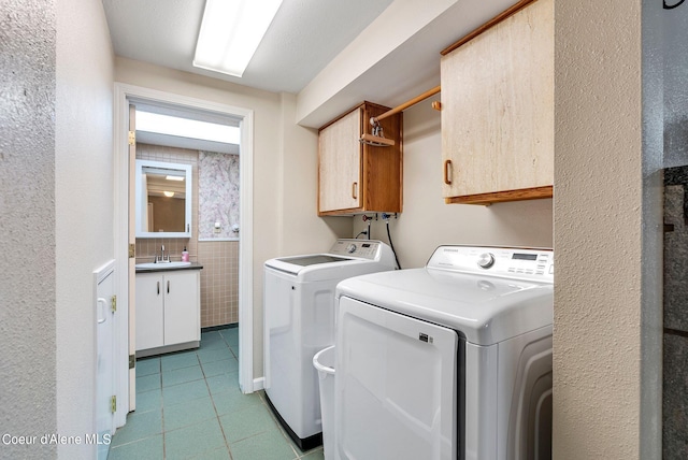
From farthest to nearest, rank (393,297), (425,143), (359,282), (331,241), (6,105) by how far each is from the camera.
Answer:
(331,241) > (425,143) > (359,282) > (393,297) > (6,105)

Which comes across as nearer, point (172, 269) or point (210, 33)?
point (210, 33)

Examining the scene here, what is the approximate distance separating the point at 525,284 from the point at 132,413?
247 centimetres

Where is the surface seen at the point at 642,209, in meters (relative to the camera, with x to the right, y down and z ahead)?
(0.53, -0.04, 0.53)

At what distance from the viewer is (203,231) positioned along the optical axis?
11.6 ft

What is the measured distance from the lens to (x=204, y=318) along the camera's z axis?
3.51m

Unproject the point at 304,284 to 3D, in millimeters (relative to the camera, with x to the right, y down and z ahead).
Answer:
(-221, 306, 1683)

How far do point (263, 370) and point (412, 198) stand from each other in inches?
67.3

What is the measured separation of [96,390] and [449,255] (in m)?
1.66

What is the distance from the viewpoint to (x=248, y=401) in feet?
7.02

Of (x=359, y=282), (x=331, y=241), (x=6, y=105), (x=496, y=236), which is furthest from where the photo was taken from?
(x=331, y=241)

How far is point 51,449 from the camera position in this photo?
0.64 metres

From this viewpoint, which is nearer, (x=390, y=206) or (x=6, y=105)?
(x=6, y=105)

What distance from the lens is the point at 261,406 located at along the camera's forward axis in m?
2.08

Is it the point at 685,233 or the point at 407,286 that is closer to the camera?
the point at 685,233

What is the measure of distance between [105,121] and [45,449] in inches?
61.6

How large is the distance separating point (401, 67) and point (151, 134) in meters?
2.68

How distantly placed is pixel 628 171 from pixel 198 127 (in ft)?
11.1

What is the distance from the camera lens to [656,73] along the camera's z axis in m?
0.56

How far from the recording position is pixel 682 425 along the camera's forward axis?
1.80ft

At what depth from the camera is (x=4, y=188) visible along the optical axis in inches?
19.5

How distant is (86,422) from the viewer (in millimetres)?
1051

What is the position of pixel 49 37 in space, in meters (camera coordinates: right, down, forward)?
(-0.66, -0.43, 0.67)
